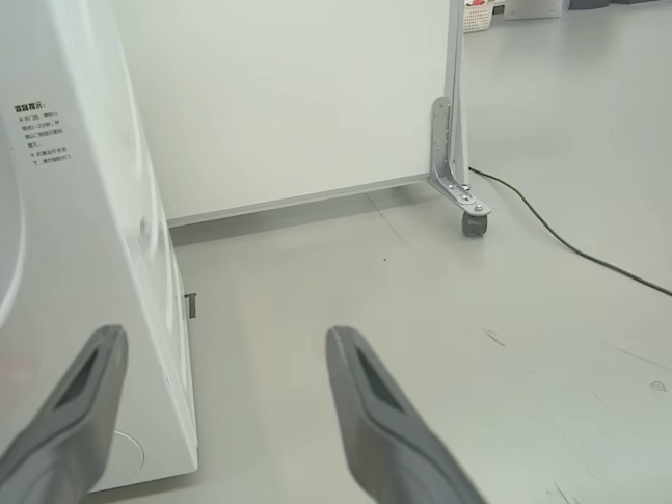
Q: Checking: how far is the caster at pixel (469,222) from my camera right now? Round it. Reply in plain English.
A: It's roughly 1.02 metres from the lens.
Q: I need the depth offset of the point at (219,346) relative to the washing machine at pixel (61,232), please. Round it. Reply in plain English.
A: Close to 0.41 metres.
Q: Looking from the camera, how much further away is the point at (179,182) than the point at (16,400)? Round it. Reply in plain English.
A: It's 0.55 metres deeper.
Q: What's the z-distance of the point at (410,353) from the camera? Round it. Reply in plain English.
A: Around 0.75 metres.
